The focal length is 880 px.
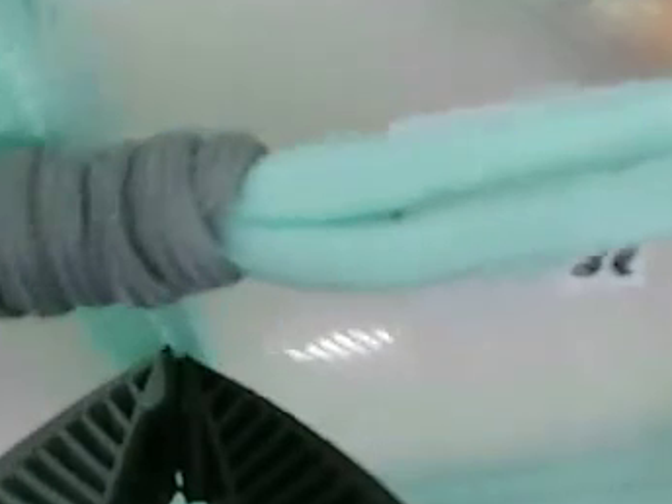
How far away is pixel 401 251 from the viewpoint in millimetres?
110

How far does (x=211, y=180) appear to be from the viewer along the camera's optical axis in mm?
110

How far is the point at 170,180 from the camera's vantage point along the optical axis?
11.1 centimetres

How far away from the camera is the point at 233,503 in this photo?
0.102 m

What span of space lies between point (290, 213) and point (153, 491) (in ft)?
0.130

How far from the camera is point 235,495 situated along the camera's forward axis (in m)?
0.103

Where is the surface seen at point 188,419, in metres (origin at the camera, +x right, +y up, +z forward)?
(-0.020, -0.023, 0.120)

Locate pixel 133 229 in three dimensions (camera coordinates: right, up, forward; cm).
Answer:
(-2.6, 0.3, 11.2)

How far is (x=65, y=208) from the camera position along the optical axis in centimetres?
11.2

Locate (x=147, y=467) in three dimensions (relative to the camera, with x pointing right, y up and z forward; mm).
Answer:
(-24, -27, 110)

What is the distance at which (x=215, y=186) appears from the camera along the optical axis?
110mm

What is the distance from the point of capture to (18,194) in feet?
0.367

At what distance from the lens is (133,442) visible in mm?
108
